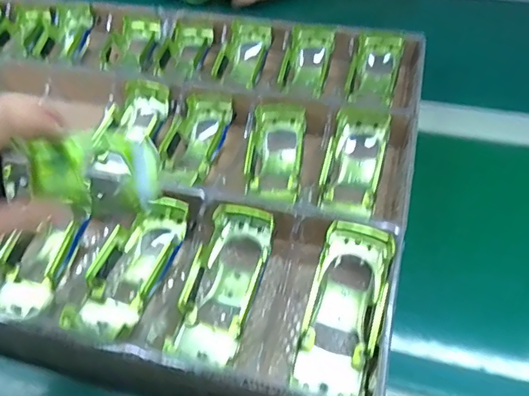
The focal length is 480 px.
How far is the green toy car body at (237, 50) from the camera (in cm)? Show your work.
Endpoints: (255, 22), (231, 82)
Physical span ≈ 8.1 cm
Apparent span = √((255 - 231)² + (82 - 22)²) = 65 px
Depth = focal length · physical span / apparent span = 480 · 8.1 / 65 = 59.8 cm
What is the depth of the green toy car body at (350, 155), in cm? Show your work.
Endpoints: (365, 108), (342, 211)
Physical span ≈ 10.3 cm
Apparent span = √((365 - 342)² + (211 - 108)²) = 106 px
Depth = focal length · physical span / apparent span = 480 · 10.3 / 106 = 46.6 cm
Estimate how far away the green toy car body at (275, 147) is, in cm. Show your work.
Endpoints: (280, 103), (269, 200)
Physical span ≈ 9.8 cm
Apparent span = √((280 - 269)² + (200 - 103)²) = 98 px
Depth = focal length · physical span / apparent span = 480 · 9.8 / 98 = 48.0 cm
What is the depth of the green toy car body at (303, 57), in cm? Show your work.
Endpoints: (316, 25), (297, 94)
Physical span ≈ 8.5 cm
Apparent span = √((316 - 297)² + (94 - 25)²) = 72 px
Depth = focal length · physical span / apparent span = 480 · 8.5 / 72 = 56.7 cm
